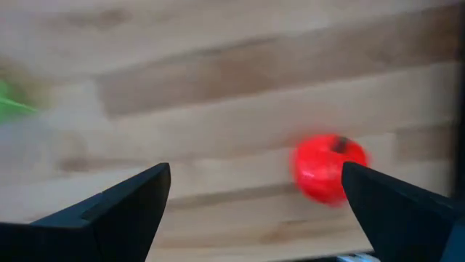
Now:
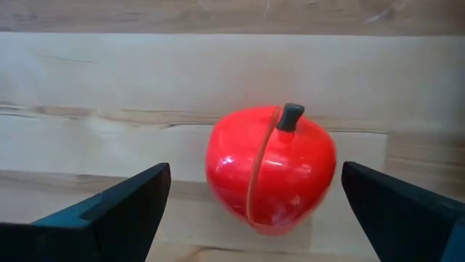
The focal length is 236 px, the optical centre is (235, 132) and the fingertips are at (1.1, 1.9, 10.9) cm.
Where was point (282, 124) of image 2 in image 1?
[336, 149]
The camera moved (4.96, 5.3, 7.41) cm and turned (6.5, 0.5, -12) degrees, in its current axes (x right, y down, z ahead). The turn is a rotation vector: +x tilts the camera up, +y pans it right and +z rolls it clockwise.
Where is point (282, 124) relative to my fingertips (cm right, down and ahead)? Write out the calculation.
Same point in image 1: (336, 149)
Lens distortion: small
Corrected for the turn = (336, 149) rotated by (-6.5, -0.5, 12) degrees = (327, 197)
Disparity in y = 197 - 124 = 73 px
Pixels from centre = 197 - 132 = 65 px
Depth = (focal length * move down - pixels from centre * move ahead) / disparity = (236 * 5.3 - 65 * 7.41) / 73 = (1250.8 - 481.65) / 73 = 769.15 / 73 = 10.5 cm
Right of the camera = (x - centre x) * depth / focal length = (282 - 235) * 10.5 / 236 = 2.1 cm
Down from the camera = (y - centre y) * depth / focal length = (124 - 132) * 10.5 / 236 = -0.4 cm
From the fingertips = (right, down, depth) - fingertips = (2.1, -0.4, 10.5) - (1.1, 1.9, 10.9) = (1.0, -2.3, -0.4) cm
Is that point where the fingertips would close? no
